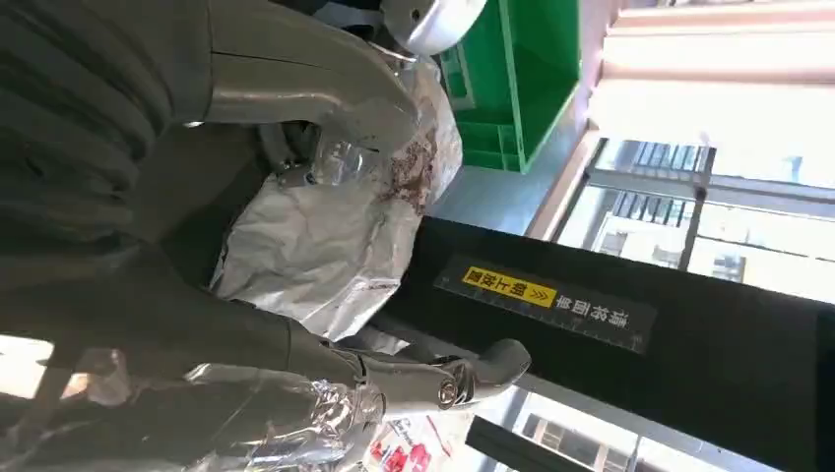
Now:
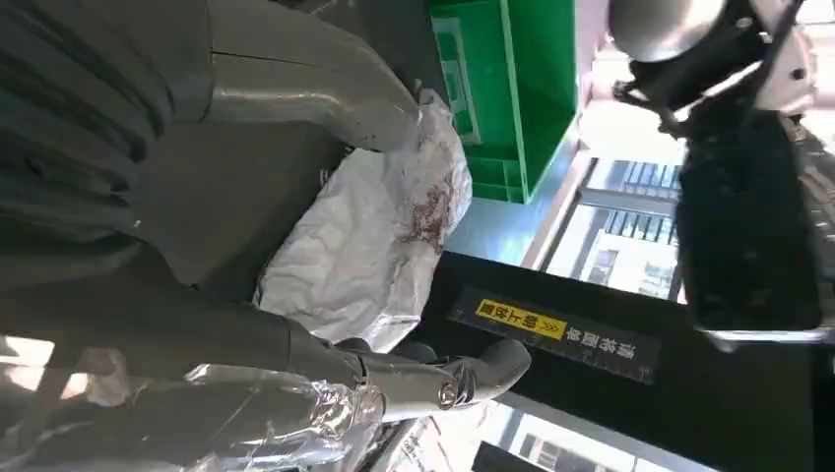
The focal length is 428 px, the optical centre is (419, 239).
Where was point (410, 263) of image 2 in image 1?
[388, 223]
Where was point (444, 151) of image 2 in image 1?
[427, 108]
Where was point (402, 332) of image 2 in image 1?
[381, 298]
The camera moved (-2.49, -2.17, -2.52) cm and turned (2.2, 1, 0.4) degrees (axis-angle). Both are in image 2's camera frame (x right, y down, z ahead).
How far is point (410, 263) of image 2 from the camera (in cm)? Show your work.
Same point in image 1: (388, 223)
Lens distortion: small
Without the rotation = (388, 223) rotated by (-2.2, -1, -0.4) degrees = (380, 240)
Disparity in x = 380 − 410 = -30 px
Pixels from centre = 380 − 419 = -39 px
Depth = (focal length × move right − pixels from centre × move ahead) / disparity = (428 × (-2.49) − (-39) × (-2.52)) / (-30) = (-1065.72 − 98.28) / (-30) = -1164 / (-30) = 38.8 cm
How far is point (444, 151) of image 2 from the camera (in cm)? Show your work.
Same point in image 1: (427, 108)
Lens distortion: small
Without the rotation = (427, 108) rotated by (-2.2, -1, -0.4) degrees = (419, 126)
Disparity in x = 419 − 444 = -25 px
Pixels from centre = 419 − 419 = 0 px
Depth = (focal length × move right − pixels from centre × move ahead) / disparity = (428 × (-2.49) − 0 × (-2.52)) / (-25) = (-1065.72 − 0) / (-25) = -1065.72 / (-25) = 42.6 cm
